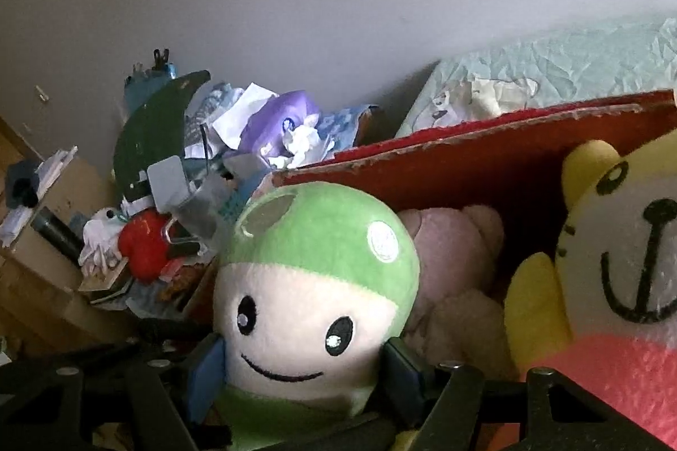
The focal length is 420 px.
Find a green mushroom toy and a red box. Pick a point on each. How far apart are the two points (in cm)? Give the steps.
Green mushroom toy: at (305, 293), depth ~ 12.3 cm
Red box: at (476, 147), depth ~ 18.9 cm
Offset across the image ~ 10.2 cm
Depth offset = 18.9 - 12.3 = 6.6 cm
Straight-line distance = sqrt(offset across the image**2 + depth offset**2) = sqrt(10.2**2 + 6.6**2) = 12.1 cm
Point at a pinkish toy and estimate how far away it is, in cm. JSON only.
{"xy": [459, 259], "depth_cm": 19.0}
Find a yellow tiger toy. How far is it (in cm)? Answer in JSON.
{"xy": [655, 271], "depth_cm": 8.5}
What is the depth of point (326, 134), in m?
0.61
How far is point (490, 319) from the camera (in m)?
0.15
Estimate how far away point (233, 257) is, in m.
0.14
